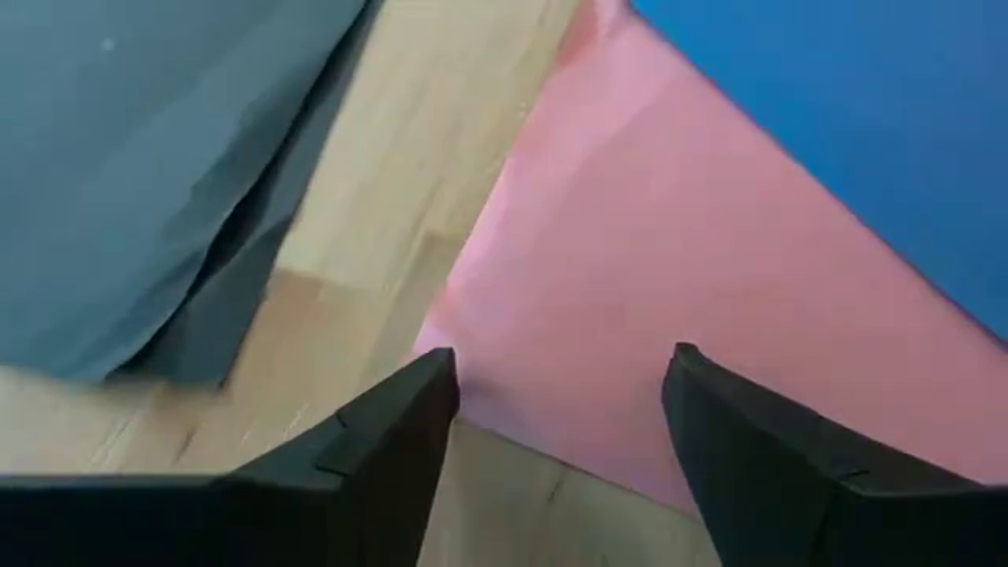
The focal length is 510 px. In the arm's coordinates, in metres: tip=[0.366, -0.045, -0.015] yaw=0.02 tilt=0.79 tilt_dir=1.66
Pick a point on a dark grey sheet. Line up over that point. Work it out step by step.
Dark grey sheet: pixel (155, 88)
Going straight down, the gripper lands at: (554, 377)
Offset right in the image ≈ -0.110 m
Offset up in the image ≈ 0.084 m
Image right, in the arm's axes = (cos(yaw), sin(yaw)) = (cos(0.02), sin(0.02)) = (1.000, 0.020)
Image up, in the arm's axes = (-sin(yaw), cos(yaw)) = (-0.020, 1.000)
Move = offset right · image right + offset up · image up = -0.110 · (1.000, 0.020) + 0.084 · (-0.020, 1.000) = (-0.112, 0.082) m
Goal = tip + move = (0.366, -0.045) + (-0.112, 0.082) = (0.254, 0.037) m
Length of the move = √((-0.112)² + 0.082²) = 0.139 m
Already lined up (within 0.02 m)? 0.139 ≥ 0.02, so no
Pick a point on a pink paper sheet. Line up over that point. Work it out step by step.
Pink paper sheet: pixel (663, 237)
Going straight down, the gripper lands at: (554, 377)
Offset right in the image ≈ 0.027 m
Offset up in the image ≈ 0.031 m
Image right, in the arm's axes = (cos(yaw), sin(yaw)) = (cos(0.02), sin(0.02)) = (1.000, 0.020)
Image up, in the arm's axes = (-sin(yaw), cos(yaw)) = (-0.020, 1.000)
Move = offset right · image right + offset up · image up = 0.027 · (1.000, 0.020) + 0.031 · (-0.020, 1.000) = (0.026, 0.032) m
Goal = tip + move = (0.366, -0.045) + (0.026, 0.032) = (0.392, -0.013) m
Length of the move = √(0.026² + 0.032²) = 0.041 m
Already lined up (within 0.02 m)? 0.041 ≥ 0.02, so no
